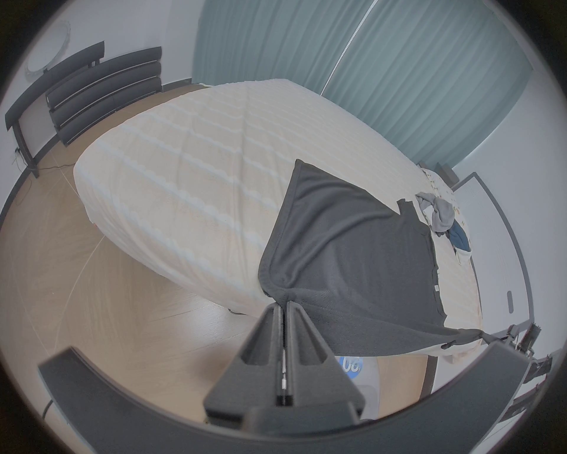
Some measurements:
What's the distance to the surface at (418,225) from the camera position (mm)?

441 millimeters

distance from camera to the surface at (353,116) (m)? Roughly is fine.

0.98 meters

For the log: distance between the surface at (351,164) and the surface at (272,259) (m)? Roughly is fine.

0.44 meters

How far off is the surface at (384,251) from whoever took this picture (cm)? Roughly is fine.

31 centimeters

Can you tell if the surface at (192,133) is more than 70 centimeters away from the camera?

No

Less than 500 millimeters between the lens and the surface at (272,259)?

Yes

